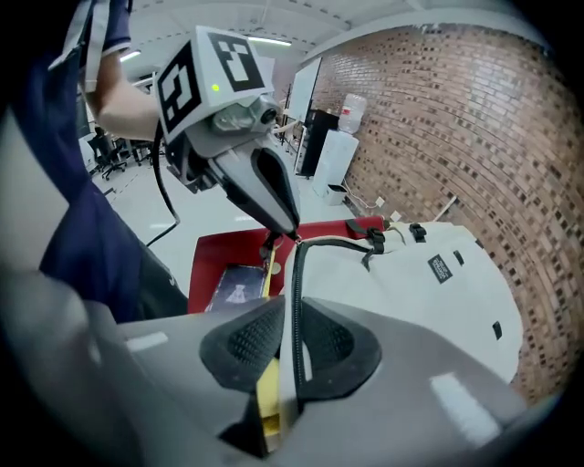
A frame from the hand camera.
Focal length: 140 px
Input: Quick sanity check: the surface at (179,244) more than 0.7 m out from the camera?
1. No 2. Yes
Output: 2. Yes
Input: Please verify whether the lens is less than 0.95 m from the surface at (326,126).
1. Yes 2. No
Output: 2. No
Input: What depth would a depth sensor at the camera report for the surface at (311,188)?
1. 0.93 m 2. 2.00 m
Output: 2. 2.00 m
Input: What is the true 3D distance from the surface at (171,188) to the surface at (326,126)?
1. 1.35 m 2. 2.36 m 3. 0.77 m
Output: 2. 2.36 m
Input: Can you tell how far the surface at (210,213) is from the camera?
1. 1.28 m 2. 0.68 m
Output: 1. 1.28 m
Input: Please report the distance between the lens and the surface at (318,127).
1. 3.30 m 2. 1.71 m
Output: 2. 1.71 m
